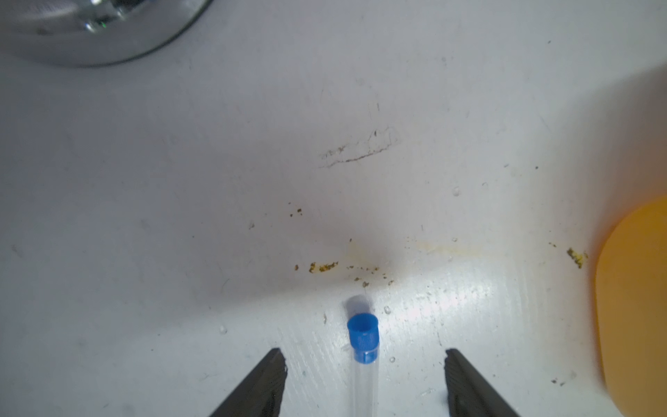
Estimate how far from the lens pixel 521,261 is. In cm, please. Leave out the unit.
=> 13.2
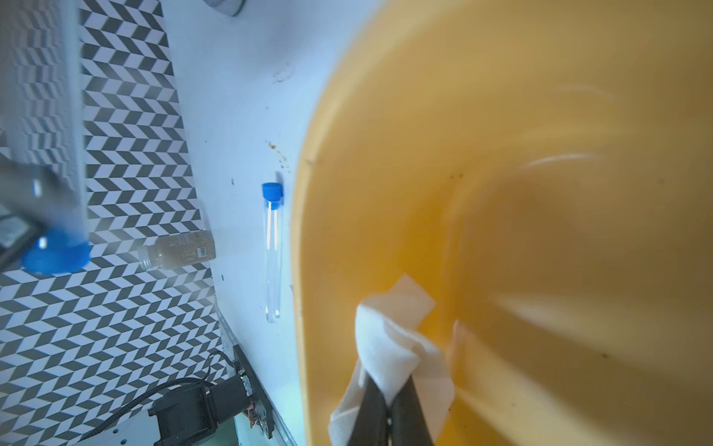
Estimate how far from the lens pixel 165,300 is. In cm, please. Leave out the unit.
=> 61.4
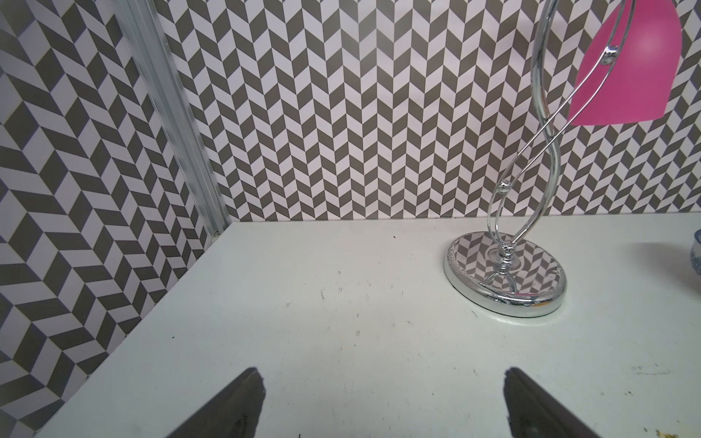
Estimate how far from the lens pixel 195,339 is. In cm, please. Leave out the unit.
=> 25.9
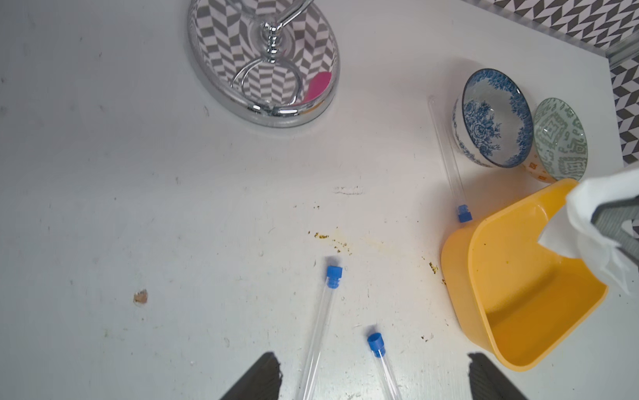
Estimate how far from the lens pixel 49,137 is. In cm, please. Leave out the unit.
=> 24.9
